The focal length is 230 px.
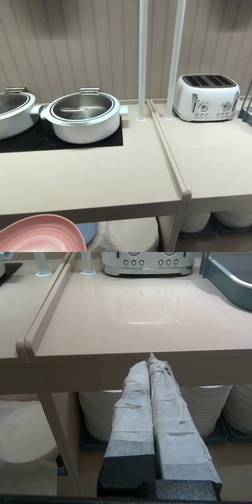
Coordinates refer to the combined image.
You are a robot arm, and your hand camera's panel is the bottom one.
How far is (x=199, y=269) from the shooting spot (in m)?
0.740

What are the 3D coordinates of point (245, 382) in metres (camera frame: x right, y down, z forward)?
(0.253, 0.009, 0.473)

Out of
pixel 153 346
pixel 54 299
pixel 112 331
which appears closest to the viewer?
pixel 153 346

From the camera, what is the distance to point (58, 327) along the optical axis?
1.589 ft

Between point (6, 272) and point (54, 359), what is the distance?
56.0 cm

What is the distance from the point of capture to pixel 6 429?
2.595 feet

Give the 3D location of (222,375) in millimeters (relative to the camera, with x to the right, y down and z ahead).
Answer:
(195, -6, 452)

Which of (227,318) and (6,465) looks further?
(6,465)

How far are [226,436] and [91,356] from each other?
60.2cm

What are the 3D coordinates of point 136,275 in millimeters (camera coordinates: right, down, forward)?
(32, -342, 746)

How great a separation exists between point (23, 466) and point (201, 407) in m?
0.581

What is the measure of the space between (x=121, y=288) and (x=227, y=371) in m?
0.392

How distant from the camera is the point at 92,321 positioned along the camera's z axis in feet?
1.650

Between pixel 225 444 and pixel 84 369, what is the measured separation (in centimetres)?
62.7

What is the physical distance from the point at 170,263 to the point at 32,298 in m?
0.426

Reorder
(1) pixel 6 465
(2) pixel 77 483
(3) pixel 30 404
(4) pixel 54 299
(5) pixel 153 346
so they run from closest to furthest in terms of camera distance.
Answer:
(5) pixel 153 346 < (4) pixel 54 299 < (1) pixel 6 465 < (2) pixel 77 483 < (3) pixel 30 404

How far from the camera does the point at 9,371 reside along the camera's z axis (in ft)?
1.401

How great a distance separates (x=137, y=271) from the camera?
706 mm

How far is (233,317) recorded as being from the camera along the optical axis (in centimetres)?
51.1

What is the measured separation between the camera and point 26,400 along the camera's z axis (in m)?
0.939

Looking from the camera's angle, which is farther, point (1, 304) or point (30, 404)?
point (30, 404)

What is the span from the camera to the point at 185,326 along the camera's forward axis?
0.479 m
